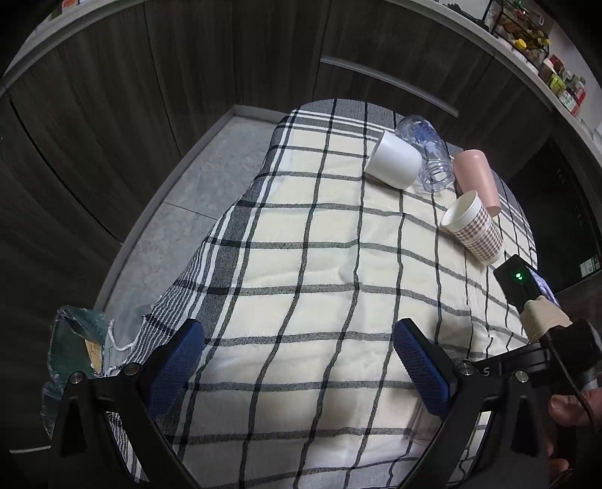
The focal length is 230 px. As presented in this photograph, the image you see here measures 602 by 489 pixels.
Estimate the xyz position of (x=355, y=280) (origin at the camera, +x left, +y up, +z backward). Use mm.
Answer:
(-60, -27, -238)

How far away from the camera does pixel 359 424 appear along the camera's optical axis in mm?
176

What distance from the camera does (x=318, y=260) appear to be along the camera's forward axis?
0.242m

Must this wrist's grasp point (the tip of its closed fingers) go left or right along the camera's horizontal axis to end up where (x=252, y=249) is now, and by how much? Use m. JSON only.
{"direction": "left", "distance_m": 0.048}

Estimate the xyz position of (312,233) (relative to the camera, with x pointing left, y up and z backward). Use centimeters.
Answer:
(-1.5, 2.4, -25.5)

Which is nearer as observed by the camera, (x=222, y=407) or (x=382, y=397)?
(x=222, y=407)

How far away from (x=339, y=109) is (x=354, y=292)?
13.61 inches

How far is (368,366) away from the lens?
20.2 cm

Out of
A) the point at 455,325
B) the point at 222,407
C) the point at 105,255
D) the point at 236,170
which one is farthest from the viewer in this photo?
the point at 236,170

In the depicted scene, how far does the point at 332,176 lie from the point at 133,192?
2.132 ft

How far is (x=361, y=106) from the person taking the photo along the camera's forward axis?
39.1cm

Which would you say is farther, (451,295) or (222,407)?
(451,295)

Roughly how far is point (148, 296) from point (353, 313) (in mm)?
710

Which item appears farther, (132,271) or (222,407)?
(132,271)

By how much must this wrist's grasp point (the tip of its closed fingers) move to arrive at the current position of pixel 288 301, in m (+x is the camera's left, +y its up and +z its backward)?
(0.010, -0.010, -0.091)

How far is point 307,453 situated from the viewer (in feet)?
0.521

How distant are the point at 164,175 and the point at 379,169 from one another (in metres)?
0.773

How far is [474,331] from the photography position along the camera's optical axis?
22.7 cm

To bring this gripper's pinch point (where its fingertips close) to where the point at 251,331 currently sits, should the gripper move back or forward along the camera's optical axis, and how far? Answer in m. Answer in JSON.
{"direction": "forward", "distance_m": 0.074}

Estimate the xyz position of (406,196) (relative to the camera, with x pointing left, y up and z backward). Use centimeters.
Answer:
(-15.4, 8.4, -30.0)

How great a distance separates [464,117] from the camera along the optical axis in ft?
2.087

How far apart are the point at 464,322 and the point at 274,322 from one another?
0.237m

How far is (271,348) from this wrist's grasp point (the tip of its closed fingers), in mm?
90

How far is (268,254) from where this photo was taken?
23.9cm

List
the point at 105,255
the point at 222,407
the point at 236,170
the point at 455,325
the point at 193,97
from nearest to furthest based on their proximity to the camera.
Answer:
1. the point at 222,407
2. the point at 455,325
3. the point at 105,255
4. the point at 193,97
5. the point at 236,170

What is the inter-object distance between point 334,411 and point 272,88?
3.689ft

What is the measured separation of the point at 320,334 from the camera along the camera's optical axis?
21.1 centimetres
